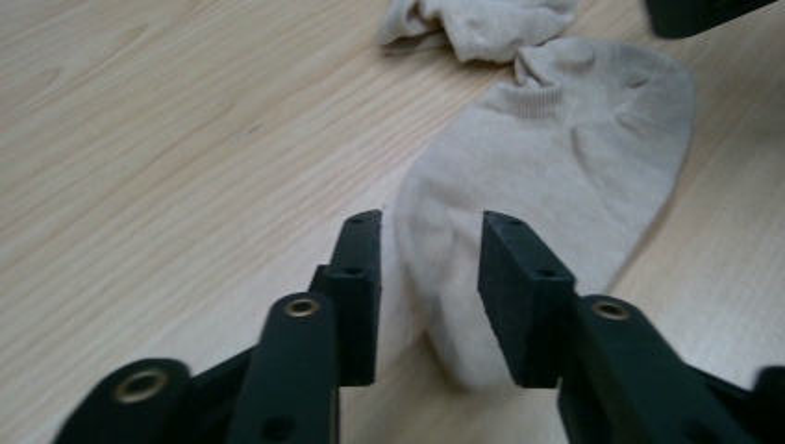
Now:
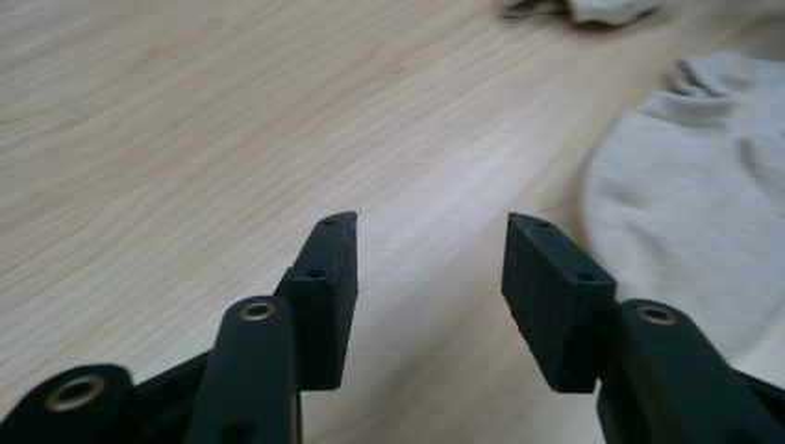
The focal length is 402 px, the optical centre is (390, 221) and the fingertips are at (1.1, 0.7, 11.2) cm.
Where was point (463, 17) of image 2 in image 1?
[339, 57]
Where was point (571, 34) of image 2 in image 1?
[456, 74]
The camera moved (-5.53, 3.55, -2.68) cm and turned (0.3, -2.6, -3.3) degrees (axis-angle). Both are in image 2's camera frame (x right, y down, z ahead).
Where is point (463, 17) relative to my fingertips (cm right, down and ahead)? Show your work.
Match in image 1: (339, 57)
Lens distortion: small
Without the rotation = (339, 57) rotated by (-0.3, 2.6, 3.3) degrees = (367, 58)
Shift in x = 367 - 463 = -96 px
Pixels from centre = 367 - 390 = -23 px
Depth = (focal length * move right - pixels from centre * move ahead) / shift = (402 * (-5.53) - (-23) * (-2.68)) / (-96) = (-2223.06 - 61.64) / (-96) = -2284.7 / (-96) = 23.8 cm
Right of the camera = (x - centre x) * depth / focal length = (463 - 390) * 23.8 / 402 = 4.3 cm
Down from the camera = (y - centre y) * depth / focal length = (17 - 221) * 23.8 / 402 = -12.1 cm
Offset = (right, down, depth) - fingertips = (4.3, -12.1, 23.8) - (1.1, 0.7, 11.2) = (3.2, -12.8, 12.6) cm
Would closing now pinch that exact spot? no
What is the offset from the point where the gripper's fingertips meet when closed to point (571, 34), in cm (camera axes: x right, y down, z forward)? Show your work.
Match in image 1: (456, 74)
Lens distortion: small
Without the rotation = (456, 74) rotated by (-0.3, 2.6, 3.3) degrees = (483, 80)
Shift in x = 483 - 571 = -88 px
Pixels from centre = 483 - 390 = 93 px
Depth = (focal length * move right - pixels from centre * move ahead) / shift = (402 * (-5.53) - 93 * (-2.68)) / (-88) = (-2223.06 - (-249.24)) / (-88) = -1973.82 / (-88) = 22.4 cm
Right of the camera = (x - centre x) * depth / focal length = (571 - 390) * 22.4 / 402 = 10.1 cm
Down from the camera = (y - centre y) * depth / focal length = (34 - 221) * 22.4 / 402 = -10.4 cm
Offset = (right, down, depth) - fingertips = (10.1, -10.4, 22.4) - (1.1, 0.7, 11.2) = (9.0, -11.1, 11.2) cm
Would closing now pinch that exact spot? no
